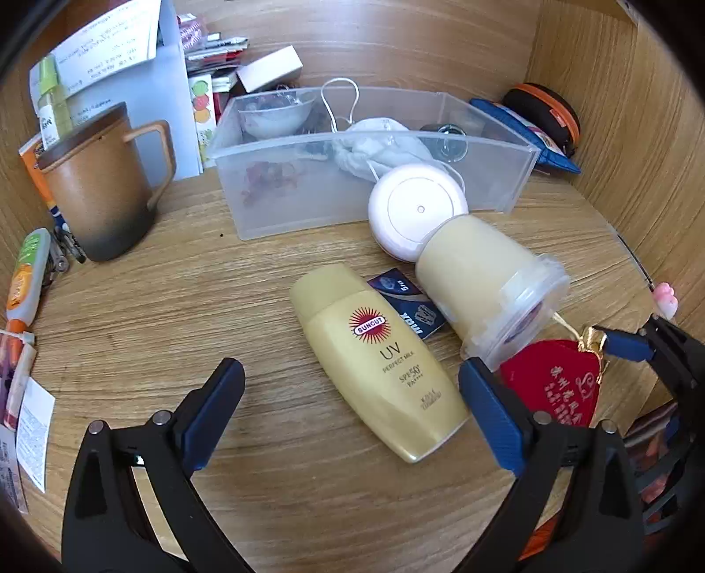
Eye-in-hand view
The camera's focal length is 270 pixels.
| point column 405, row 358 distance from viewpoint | 107 mm |
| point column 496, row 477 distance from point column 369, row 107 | 345 mm |
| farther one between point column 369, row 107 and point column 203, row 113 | point column 369, row 107 |
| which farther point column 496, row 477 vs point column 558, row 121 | point column 558, row 121 |
